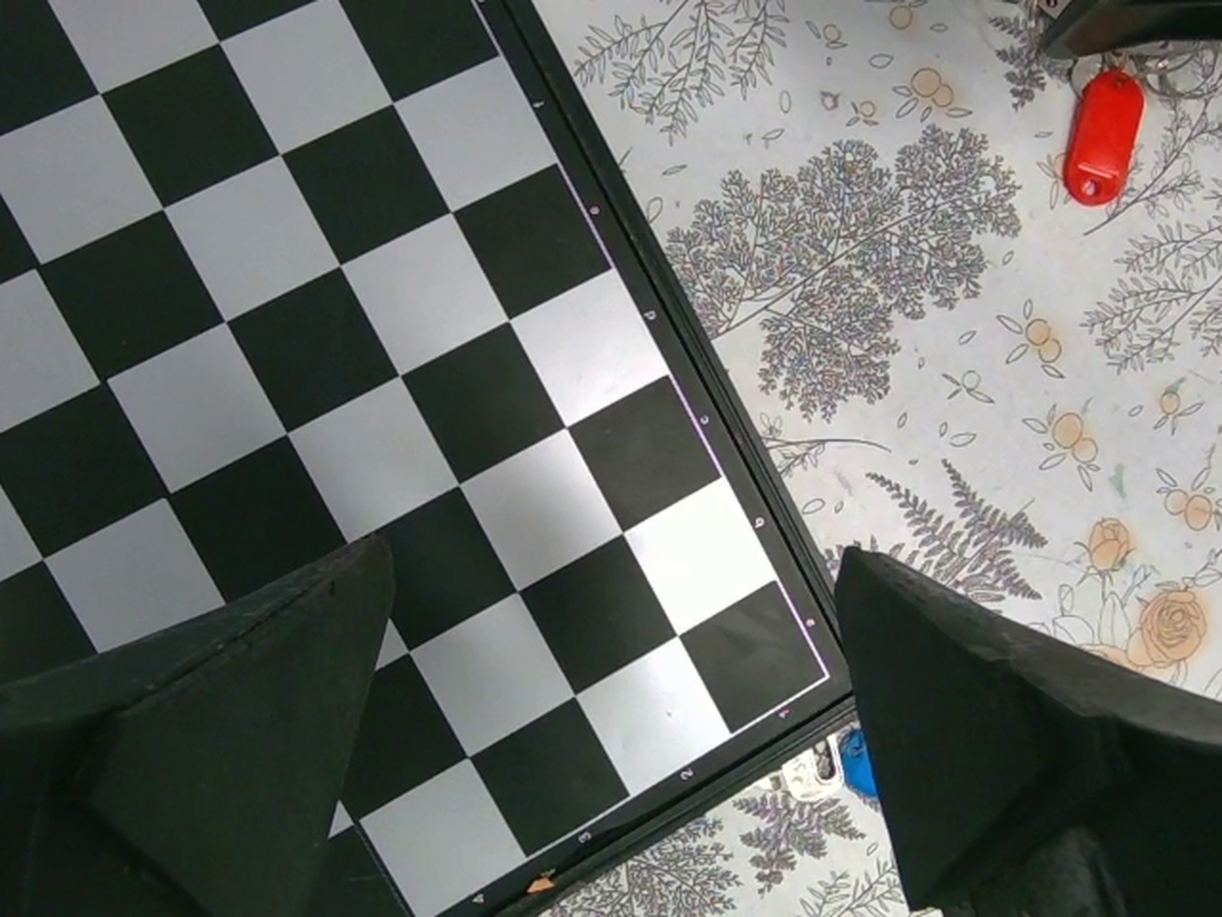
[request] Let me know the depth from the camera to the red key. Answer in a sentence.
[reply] The depth of the red key is 291 mm.
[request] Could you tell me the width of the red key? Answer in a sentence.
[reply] The estimated width of the red key is 22 mm.
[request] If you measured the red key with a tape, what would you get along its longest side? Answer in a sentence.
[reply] At its longest, the red key measures roughly 48 mm.
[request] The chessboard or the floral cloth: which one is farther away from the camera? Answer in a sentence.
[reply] Ranking the chessboard and the floral cloth by depth, the farther comes out as the floral cloth.
